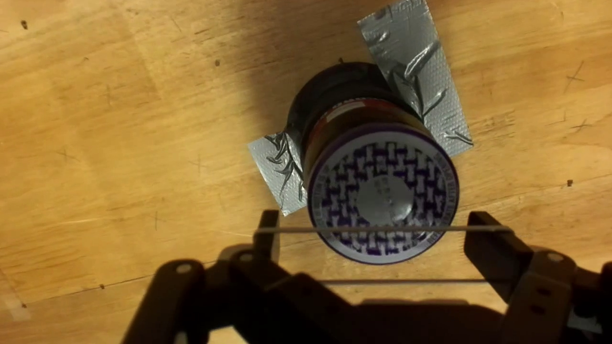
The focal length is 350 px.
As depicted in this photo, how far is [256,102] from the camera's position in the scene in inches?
10.65

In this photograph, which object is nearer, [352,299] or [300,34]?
[300,34]

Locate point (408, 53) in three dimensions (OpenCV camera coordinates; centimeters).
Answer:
(7.3, -8.7, 25.3)

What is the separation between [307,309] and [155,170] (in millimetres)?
248

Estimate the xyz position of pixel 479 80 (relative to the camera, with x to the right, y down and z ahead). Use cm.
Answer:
(12.7, -7.0, 25.8)

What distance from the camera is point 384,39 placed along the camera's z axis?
0.25 m

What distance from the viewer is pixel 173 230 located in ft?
1.03

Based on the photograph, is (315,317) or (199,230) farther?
(199,230)

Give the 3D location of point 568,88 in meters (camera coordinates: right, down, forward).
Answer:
(0.192, -0.063, 0.257)

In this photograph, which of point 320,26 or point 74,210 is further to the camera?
point 74,210

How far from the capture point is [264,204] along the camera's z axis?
0.986ft

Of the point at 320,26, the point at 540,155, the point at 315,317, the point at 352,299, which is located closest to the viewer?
the point at 315,317

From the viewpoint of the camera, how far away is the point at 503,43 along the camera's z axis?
0.25 metres

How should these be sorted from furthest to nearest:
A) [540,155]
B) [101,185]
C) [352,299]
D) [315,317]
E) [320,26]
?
[352,299]
[101,185]
[540,155]
[320,26]
[315,317]

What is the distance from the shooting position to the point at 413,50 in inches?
9.91

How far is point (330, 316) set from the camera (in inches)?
3.22

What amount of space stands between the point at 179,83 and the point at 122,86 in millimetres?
44

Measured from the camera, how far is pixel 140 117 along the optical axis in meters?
0.28

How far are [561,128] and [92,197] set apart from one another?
15.16 inches

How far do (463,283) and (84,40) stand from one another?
368 millimetres

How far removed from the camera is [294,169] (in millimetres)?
287

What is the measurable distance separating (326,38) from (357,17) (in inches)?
1.01

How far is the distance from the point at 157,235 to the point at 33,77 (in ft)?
0.52
